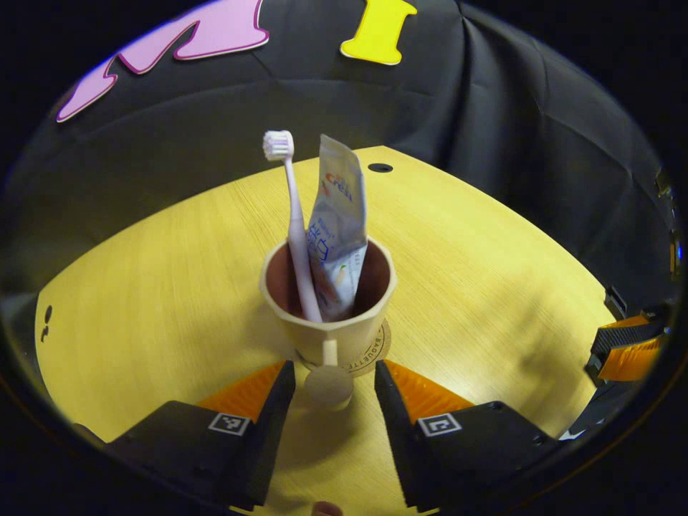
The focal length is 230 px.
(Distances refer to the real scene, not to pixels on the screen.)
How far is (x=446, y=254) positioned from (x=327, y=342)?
0.747 feet

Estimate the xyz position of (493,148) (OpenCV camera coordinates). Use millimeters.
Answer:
(456, -380, 511)

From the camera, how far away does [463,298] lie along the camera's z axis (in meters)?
0.234

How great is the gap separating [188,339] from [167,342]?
32mm

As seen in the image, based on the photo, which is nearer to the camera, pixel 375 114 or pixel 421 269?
pixel 421 269

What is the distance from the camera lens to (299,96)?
1.100 ft

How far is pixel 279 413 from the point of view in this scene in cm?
8.6

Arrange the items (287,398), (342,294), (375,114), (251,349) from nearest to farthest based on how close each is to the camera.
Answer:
(287,398)
(342,294)
(251,349)
(375,114)

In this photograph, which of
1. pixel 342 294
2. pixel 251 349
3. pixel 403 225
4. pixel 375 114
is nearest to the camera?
pixel 342 294

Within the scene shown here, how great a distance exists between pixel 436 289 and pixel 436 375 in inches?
4.31

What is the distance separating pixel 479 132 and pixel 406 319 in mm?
689

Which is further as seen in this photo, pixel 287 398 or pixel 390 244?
pixel 390 244

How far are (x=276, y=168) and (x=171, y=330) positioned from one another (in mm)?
411

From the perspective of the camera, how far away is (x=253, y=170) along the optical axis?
0.426 meters

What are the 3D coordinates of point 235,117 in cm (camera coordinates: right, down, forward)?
(-19.1, -29.1, 30.4)

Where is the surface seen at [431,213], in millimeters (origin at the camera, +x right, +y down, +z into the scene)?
(142, -83, 346)

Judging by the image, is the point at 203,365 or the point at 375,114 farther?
the point at 375,114

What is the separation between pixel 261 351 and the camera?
0.188 metres

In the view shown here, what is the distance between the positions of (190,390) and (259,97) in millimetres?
498

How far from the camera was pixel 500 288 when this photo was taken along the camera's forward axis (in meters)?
0.239

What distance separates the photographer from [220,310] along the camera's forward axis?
0.215 m

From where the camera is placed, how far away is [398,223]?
0.325 meters

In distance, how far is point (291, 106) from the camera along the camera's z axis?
13.64 inches
